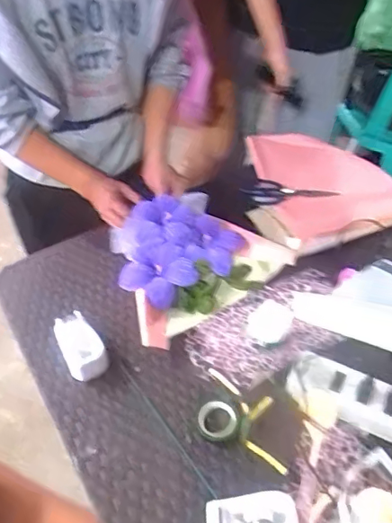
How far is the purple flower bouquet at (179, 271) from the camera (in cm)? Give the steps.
Edges: (144, 346), (287, 248)
Real size across the view ≈ 29.6 cm
Size in pixels = √((287 - 144)² + (346 - 248)²) = 173 px
Focal length ≈ 530 px
Distance = focal length · real size / size in pixels = 530 · 29.6 / 173 = 90.7 cm
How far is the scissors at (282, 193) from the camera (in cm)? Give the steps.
Edges: (243, 193), (339, 193)
Real size across the view ≈ 20.7 cm
Size in pixels = 339 - 243 = 96 px
Distance = focal length · real size / size in pixels = 530 · 20.7 / 96 = 114.3 cm
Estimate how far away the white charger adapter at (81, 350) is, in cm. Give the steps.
Edges: (68, 315), (95, 378)
Real size across the view ≈ 10.5 cm
Size in pixels = √((95 - 68)² + (378 - 315)²) = 69 px
Distance = focal length · real size / size in pixels = 530 · 10.5 / 69 = 80.7 cm
